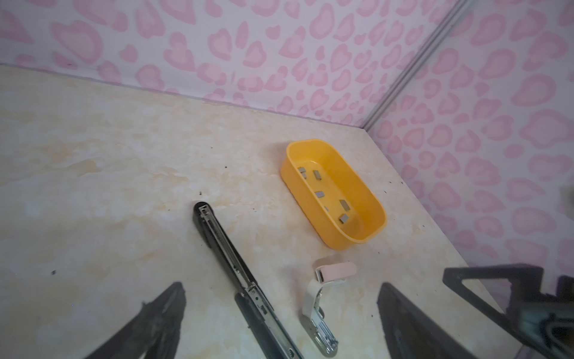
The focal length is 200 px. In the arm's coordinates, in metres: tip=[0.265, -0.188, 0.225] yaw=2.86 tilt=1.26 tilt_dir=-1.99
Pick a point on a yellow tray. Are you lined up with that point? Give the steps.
Yellow tray: at (338, 242)
Where the gripper would land, going straight down: (204, 351)
Offset right in the picture: about 0.196 m
Offset up in the picture: about 0.148 m
Picture right, in the arm's axes = (cos(yaw), sin(yaw)) = (cos(2.86), sin(2.86)) = (-0.961, 0.278)
Picture up, in the arm's axes = (-sin(yaw), cos(yaw)) = (-0.278, -0.961)
Move = offset right * picture right + offset up * picture up = 0.196 * (-0.961, 0.278) + 0.148 * (-0.278, -0.961) = (-0.229, -0.088) m
Target = tip + move = (0.265, -0.188) + (-0.229, -0.088) = (0.036, -0.276) m
Distance to move = sqrt((-0.229)^2 + (-0.088)^2) = 0.245 m
Lined up (within 0.02 m)? 0.245 >= 0.02, so no
